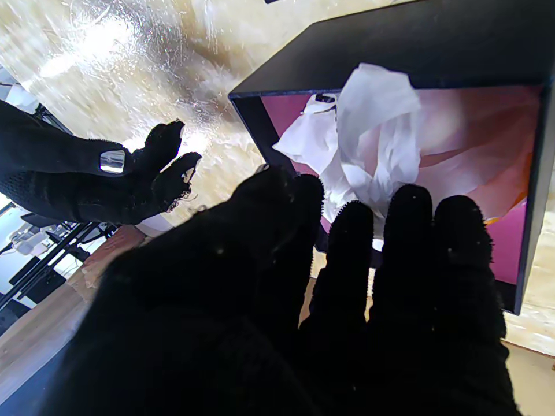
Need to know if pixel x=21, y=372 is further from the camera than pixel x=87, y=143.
Yes.
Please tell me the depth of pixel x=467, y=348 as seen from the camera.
About 8.7cm.
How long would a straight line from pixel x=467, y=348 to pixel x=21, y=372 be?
About 95.7cm.
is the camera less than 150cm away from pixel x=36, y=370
Yes.
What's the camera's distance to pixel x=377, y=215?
About 12.8cm.
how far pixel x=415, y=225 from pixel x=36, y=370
About 91.2cm.
